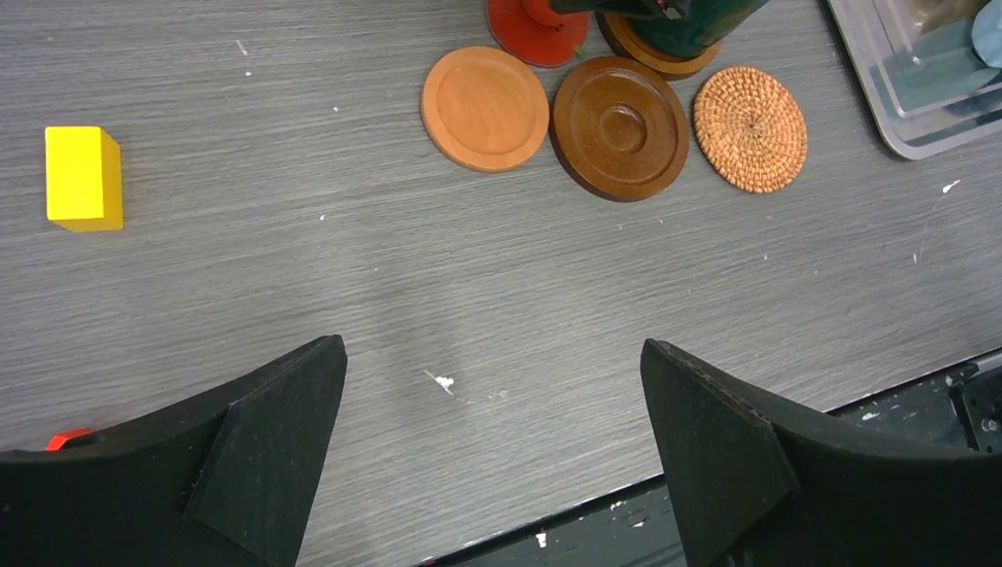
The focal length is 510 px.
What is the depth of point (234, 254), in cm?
29.9
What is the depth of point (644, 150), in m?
0.374
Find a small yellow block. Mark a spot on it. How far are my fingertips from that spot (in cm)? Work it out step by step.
Where the fingertips would meet: pixel (489, 347), depth ~ 14.9 cm
Small yellow block: pixel (82, 148), depth ~ 26.4 cm
Ahead = object depth - fingertip depth = 26.4 - 14.9 = 11.5 cm
Right of the fingertips ~ -21.6 cm
Down from the fingertips ~ -8.9 cm
Straight-line distance = sqrt(ahead**2 + right**2 + down**2) = sqrt(11.5**2 + (-21.6)**2 + (-8.9)**2) = 26.0 cm
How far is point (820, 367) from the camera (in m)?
0.400
